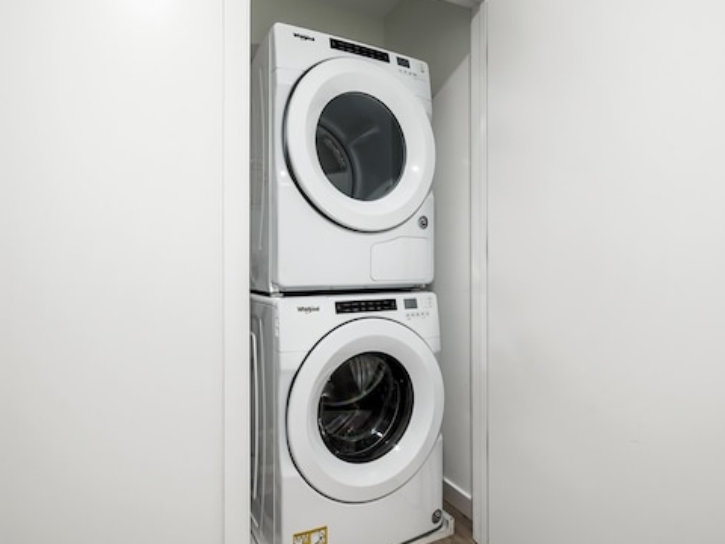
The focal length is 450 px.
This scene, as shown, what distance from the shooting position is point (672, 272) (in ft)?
3.08

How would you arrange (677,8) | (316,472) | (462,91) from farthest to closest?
(462,91) > (316,472) > (677,8)

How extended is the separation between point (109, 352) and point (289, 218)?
593mm

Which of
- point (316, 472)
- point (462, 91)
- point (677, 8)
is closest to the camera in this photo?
point (677, 8)

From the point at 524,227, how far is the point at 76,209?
1.16 meters

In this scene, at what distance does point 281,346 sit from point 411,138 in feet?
2.74

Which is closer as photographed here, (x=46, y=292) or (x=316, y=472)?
(x=46, y=292)

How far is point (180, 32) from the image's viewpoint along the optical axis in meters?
1.09

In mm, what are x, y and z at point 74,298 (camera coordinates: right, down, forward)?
(-662, 60, 1020)

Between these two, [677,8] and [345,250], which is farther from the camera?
[345,250]

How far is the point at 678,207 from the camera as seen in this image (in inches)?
36.5

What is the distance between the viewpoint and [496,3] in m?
1.39

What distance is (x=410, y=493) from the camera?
1.50 metres

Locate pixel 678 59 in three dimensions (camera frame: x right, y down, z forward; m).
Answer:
(0.66, -0.44, 0.92)

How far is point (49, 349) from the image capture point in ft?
3.28

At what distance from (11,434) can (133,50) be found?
914mm

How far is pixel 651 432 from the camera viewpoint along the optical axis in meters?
0.98

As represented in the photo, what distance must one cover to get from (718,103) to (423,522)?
1436 millimetres

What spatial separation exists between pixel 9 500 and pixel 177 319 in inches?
20.1

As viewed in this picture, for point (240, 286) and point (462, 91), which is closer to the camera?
point (240, 286)

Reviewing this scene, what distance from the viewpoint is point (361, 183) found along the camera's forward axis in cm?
161

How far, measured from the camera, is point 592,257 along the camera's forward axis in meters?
1.10

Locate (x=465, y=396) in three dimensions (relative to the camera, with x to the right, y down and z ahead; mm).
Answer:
(409, 491, 1770)
